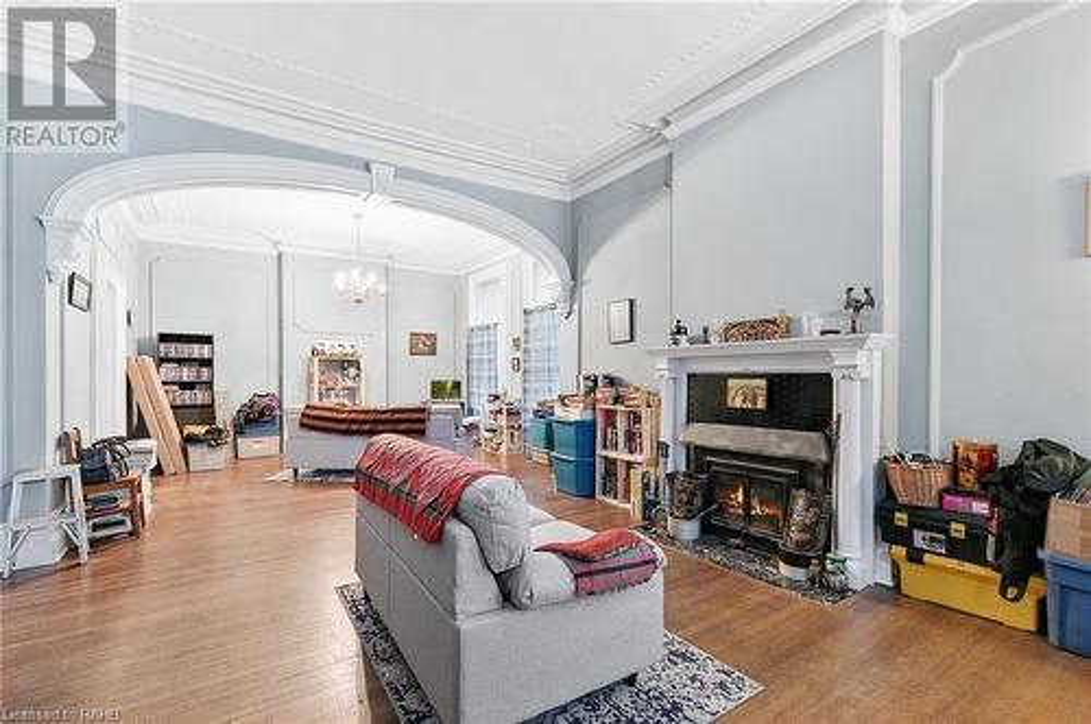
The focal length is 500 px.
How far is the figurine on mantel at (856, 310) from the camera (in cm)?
309.0
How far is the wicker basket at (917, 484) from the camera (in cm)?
285.9
